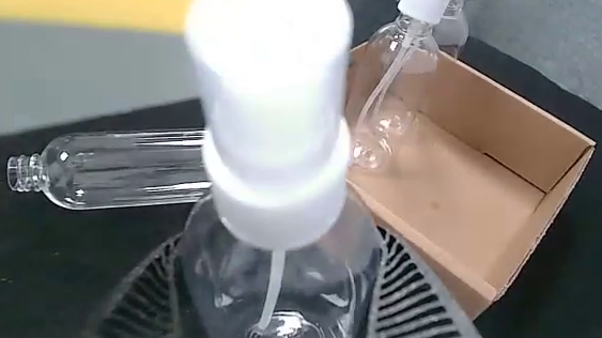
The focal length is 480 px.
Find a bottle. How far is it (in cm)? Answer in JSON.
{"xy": [94, 170], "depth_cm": 25.5}
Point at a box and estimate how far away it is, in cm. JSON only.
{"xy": [479, 178], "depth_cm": 33.0}
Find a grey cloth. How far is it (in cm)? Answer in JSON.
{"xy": [557, 3], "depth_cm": 46.6}
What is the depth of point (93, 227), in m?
0.27
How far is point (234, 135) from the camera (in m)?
0.07
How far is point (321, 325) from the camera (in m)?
0.11
